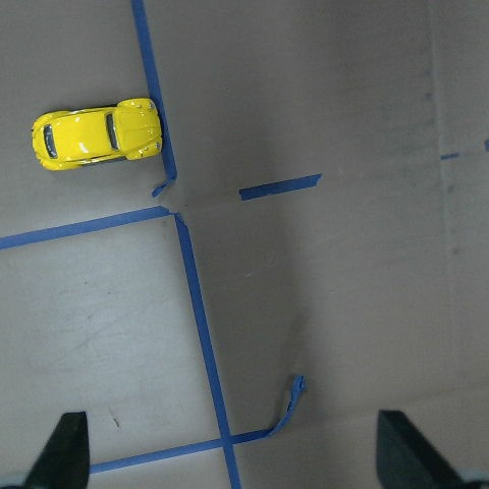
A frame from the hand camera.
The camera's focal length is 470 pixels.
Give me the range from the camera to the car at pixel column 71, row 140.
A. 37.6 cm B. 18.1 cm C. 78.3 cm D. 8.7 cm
A
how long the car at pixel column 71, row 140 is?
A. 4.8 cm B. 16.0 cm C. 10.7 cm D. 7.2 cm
C
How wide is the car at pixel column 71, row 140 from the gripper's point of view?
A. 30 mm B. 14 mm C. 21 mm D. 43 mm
D
